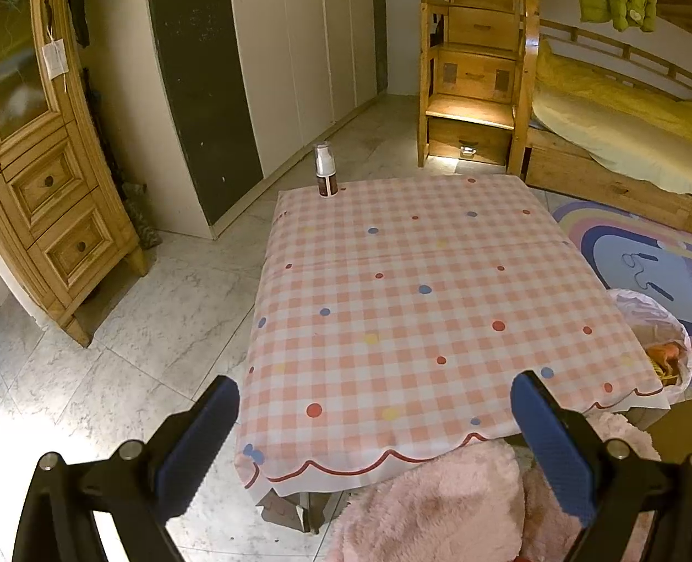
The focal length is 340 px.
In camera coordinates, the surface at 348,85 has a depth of 193.3 centimetres.
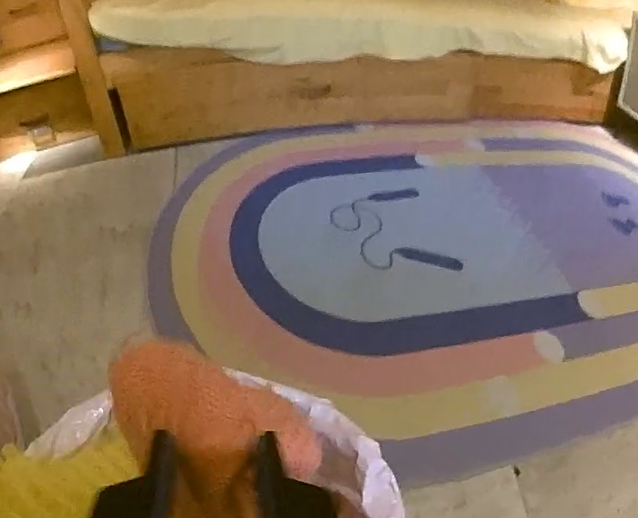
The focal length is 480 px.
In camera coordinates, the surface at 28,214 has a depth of 98.5 centimetres.
